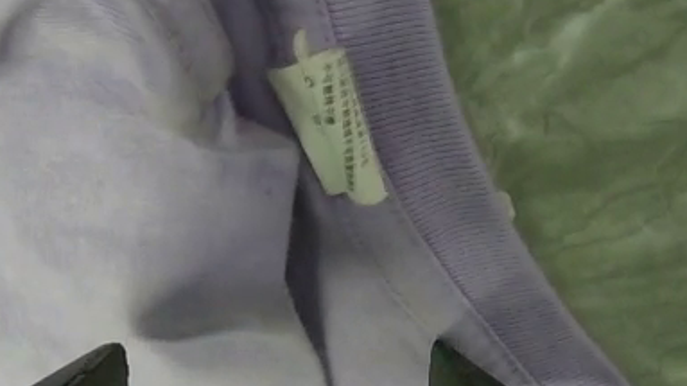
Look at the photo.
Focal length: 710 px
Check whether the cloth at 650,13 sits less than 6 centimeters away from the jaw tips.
no
